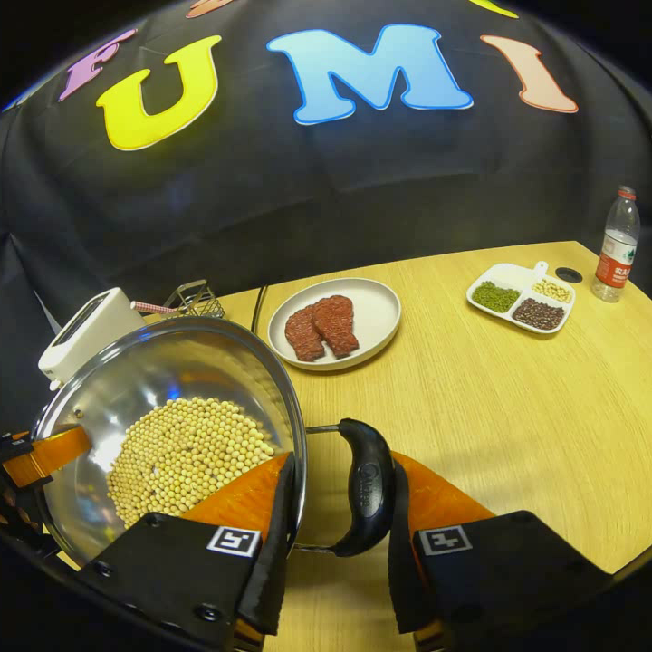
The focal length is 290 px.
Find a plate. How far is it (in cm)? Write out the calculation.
Pixel: (373, 297)
Edges: (268, 324), (397, 324)
Size in pixels = 397 - 268 = 129 px
Actual size ≈ 20.1 cm
Distance = focal length · actual size / size in pixels = 290 · 20.1 / 129 = 45.2 cm
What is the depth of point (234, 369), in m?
0.202
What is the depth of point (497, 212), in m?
0.512
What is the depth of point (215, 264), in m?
0.631
